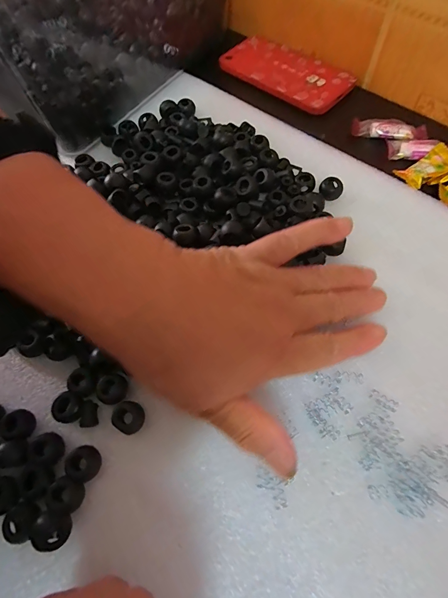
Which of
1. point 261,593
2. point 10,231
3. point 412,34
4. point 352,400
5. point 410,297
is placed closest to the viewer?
point 10,231

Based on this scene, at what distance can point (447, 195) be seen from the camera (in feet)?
0.86

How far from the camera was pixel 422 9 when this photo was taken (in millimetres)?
266

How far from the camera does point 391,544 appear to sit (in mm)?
161

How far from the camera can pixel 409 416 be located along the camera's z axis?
0.601 ft

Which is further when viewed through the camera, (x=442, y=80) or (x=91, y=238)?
(x=442, y=80)

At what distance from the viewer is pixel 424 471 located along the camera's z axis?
0.558 ft

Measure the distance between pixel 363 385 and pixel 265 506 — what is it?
0.09m

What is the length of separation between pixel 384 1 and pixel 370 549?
404 mm

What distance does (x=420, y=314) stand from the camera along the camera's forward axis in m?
0.21

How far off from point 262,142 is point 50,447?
0.27m

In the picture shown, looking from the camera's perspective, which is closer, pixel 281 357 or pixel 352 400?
pixel 281 357

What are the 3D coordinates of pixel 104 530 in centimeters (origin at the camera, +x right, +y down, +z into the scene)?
(-6.1, 11.9, 16.7)

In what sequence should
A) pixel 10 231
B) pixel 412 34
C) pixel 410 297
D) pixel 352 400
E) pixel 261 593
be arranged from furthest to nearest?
pixel 412 34, pixel 410 297, pixel 352 400, pixel 261 593, pixel 10 231

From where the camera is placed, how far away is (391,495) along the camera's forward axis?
168 millimetres

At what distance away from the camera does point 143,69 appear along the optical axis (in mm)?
322

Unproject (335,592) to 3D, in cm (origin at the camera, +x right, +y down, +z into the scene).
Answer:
(5.2, 13.8, 15.3)

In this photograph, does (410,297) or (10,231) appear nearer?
(10,231)

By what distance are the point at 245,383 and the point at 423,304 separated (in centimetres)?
13.9

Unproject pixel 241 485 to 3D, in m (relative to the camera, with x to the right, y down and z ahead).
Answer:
(0.009, 0.100, 0.175)

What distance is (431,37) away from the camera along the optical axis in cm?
27.5

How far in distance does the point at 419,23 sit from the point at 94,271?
339 mm

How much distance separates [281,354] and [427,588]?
0.421 feet
